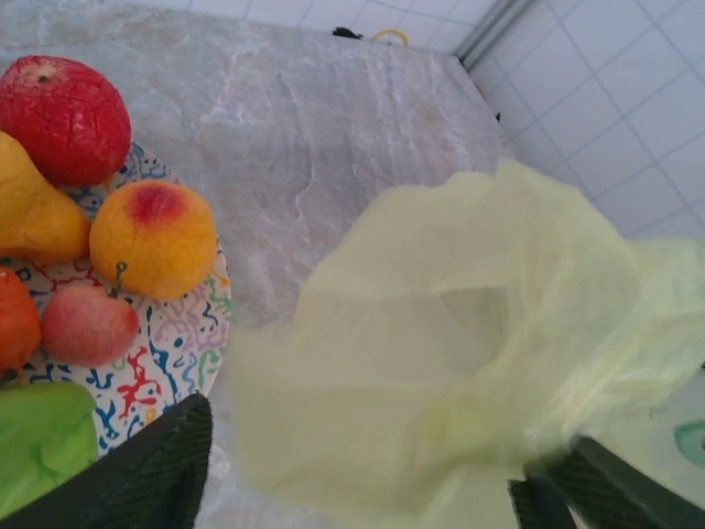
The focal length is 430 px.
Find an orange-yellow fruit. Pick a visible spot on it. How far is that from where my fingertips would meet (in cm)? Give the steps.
Where the fingertips would meet: at (357, 415), depth ≈ 9.6 cm
Orange-yellow fruit: at (155, 236), depth ≈ 21.6 cm
Ahead = object depth − fingertip depth = 21.6 − 9.6 = 12.0 cm
Right of the fingertips ≈ -10.0 cm
Down from the fingertips ≈ -4.8 cm
Distance = √(ahead² + right² + down²) = √(12.0² + (-10.0)² + (-4.8)²) = 16.3 cm
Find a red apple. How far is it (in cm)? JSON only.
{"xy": [65, 116], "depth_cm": 21.6}
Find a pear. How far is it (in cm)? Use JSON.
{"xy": [33, 215], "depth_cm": 20.2}
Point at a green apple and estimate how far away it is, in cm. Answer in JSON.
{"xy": [43, 442], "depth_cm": 14.9}
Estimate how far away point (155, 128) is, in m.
0.317
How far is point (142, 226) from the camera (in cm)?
21.5
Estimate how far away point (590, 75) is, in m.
0.586
